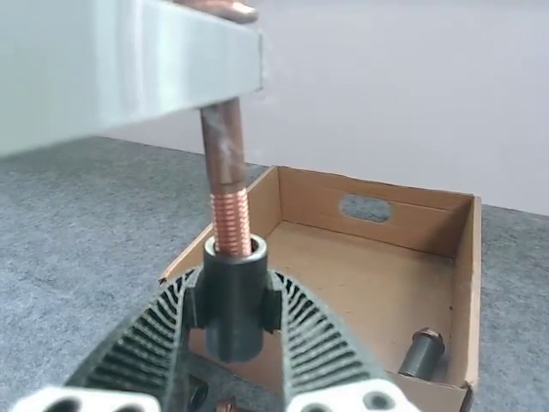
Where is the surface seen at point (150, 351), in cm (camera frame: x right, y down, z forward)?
(-2.6, 3.4, 8.6)

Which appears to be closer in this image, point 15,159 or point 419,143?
point 419,143

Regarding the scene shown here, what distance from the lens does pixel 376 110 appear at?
0.426 metres

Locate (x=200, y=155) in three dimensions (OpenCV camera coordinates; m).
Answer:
(-0.101, -0.063, 0.571)

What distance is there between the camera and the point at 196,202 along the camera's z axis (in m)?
0.454

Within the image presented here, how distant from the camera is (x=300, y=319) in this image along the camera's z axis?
9.8cm

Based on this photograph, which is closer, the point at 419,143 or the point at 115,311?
the point at 115,311

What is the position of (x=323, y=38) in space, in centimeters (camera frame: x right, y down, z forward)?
(5.8, -17.0, 41.6)

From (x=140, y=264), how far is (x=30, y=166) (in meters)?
0.334

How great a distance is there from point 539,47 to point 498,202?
6.15 inches

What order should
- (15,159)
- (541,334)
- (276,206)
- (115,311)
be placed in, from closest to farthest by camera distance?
(541,334) → (115,311) → (276,206) → (15,159)

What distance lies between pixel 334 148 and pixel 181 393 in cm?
41.2

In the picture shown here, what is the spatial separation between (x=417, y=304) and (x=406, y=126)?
200 millimetres

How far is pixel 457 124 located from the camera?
1.298 feet

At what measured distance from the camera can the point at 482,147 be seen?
1.296ft

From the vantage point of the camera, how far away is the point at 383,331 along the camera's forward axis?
282 millimetres

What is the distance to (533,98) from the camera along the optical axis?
355 millimetres

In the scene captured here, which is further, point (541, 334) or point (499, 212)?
point (499, 212)

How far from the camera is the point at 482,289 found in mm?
315

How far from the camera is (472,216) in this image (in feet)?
0.988

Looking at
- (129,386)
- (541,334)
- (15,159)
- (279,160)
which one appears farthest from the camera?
(15,159)

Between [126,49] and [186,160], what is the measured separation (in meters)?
0.509

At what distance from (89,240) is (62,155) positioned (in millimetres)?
265
